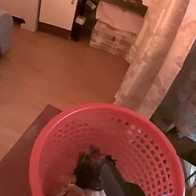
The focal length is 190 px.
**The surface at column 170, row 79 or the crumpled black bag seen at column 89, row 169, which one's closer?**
It looks like the crumpled black bag seen at column 89, row 169 is nearer.

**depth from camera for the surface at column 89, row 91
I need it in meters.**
I'd estimate 1.146 meters.

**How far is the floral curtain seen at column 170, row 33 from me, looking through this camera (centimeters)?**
65.1 centimeters or so.

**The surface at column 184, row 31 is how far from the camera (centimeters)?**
About 58.3 centimeters from the camera.

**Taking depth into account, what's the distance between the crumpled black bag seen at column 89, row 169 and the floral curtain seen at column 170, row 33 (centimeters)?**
Around 57.0 centimeters.

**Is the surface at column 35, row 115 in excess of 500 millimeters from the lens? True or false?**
true

